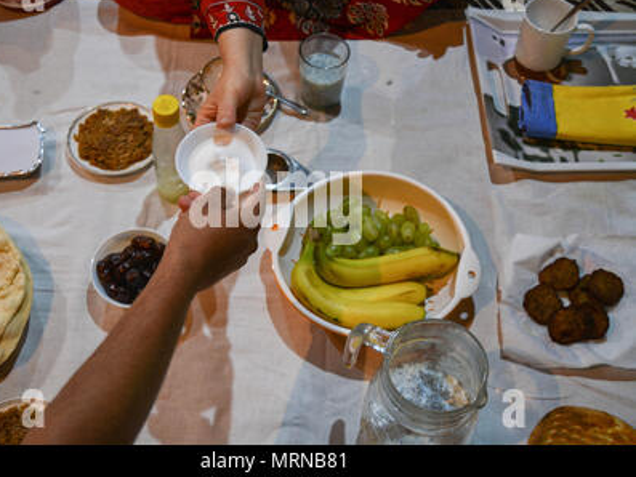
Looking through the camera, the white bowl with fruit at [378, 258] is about 128 centimeters away.
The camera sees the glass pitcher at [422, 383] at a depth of 112 centimeters.
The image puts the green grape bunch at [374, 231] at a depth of 128 centimeters.
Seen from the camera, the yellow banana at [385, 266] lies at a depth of 127 centimeters.
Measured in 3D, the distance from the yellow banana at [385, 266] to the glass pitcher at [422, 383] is 20 centimeters.
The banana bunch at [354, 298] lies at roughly 127 centimeters from the camera.
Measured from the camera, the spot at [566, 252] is 133 centimeters away.
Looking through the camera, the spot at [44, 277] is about 133 centimeters away.
